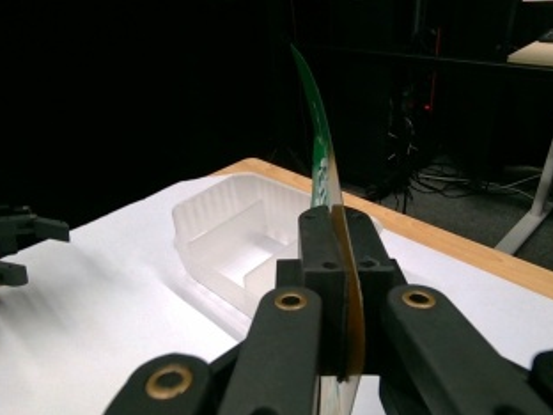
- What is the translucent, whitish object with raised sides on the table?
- It is a plastic container.
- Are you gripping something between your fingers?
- Yes, a thin, partly green item is held between my fingers.
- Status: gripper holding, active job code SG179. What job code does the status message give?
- SG179
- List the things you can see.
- Black gripper, thin green item, clear plastic container, white-topped table, cables, table leg
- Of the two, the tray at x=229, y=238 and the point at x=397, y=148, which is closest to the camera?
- The tray at x=229, y=238.
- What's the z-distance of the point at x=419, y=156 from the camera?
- About 206.5 centimetres.
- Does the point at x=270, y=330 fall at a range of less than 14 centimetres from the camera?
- Yep.
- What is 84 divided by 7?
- 84 divided by 7 is 12.
